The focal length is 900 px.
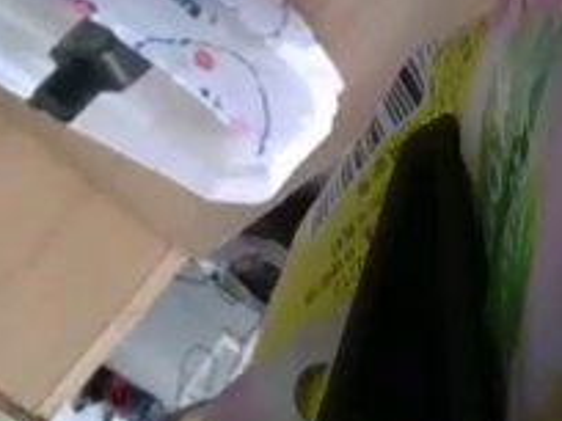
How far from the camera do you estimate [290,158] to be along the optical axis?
57.9 centimetres

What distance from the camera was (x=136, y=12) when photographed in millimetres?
547

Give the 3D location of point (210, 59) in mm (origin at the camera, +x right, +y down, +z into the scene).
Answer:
(-40, -92, 557)

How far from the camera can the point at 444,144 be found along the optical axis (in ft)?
0.359

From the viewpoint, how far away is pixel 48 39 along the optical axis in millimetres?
681

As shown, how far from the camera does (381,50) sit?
551mm

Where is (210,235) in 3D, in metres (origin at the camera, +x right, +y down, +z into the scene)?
(-0.068, 0.025, 0.962)

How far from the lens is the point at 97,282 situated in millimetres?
1058

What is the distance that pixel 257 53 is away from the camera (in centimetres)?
56.7

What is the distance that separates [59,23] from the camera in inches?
26.71

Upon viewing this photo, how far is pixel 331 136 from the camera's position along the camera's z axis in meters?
0.660
